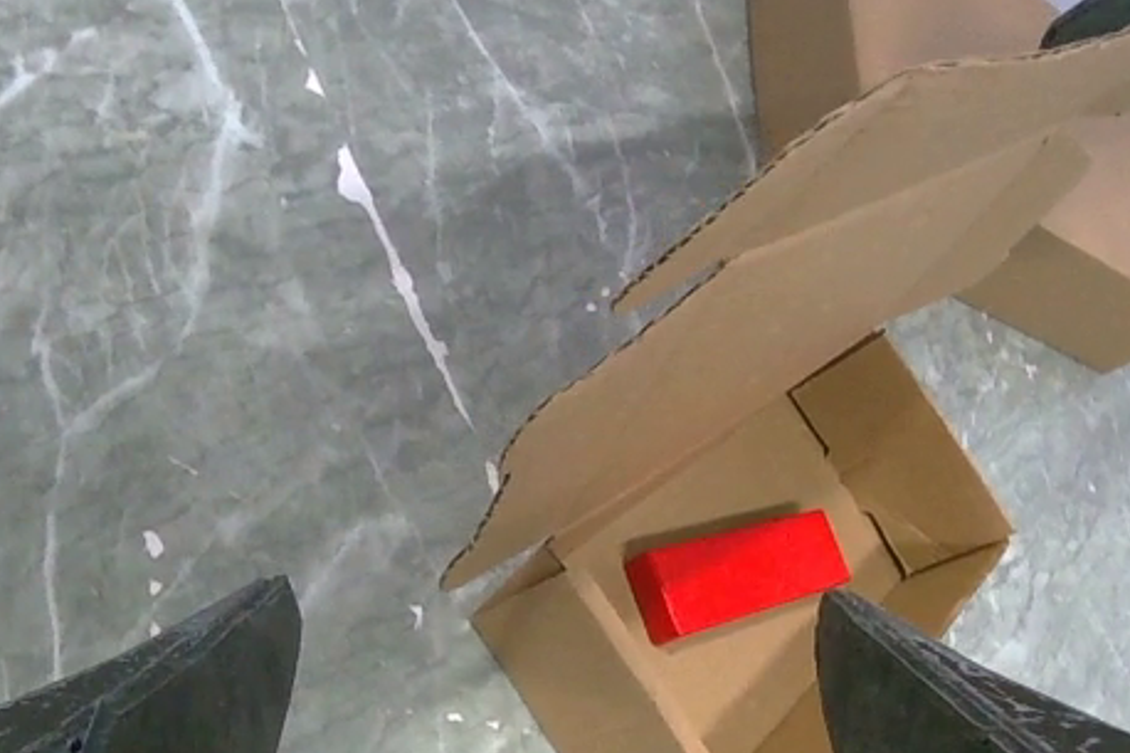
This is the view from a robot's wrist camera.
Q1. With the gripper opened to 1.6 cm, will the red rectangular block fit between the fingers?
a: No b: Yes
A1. a

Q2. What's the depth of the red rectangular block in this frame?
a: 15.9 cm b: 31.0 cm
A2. b

